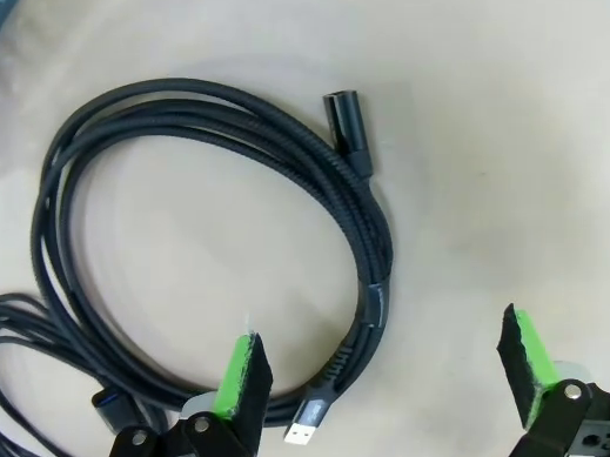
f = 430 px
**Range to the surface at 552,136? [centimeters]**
14.9 cm

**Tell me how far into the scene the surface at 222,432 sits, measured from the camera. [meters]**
0.094 m

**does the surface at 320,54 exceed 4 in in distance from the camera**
yes

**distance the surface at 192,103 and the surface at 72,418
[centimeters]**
23.7 cm

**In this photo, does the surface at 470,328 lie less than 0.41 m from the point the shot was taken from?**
yes

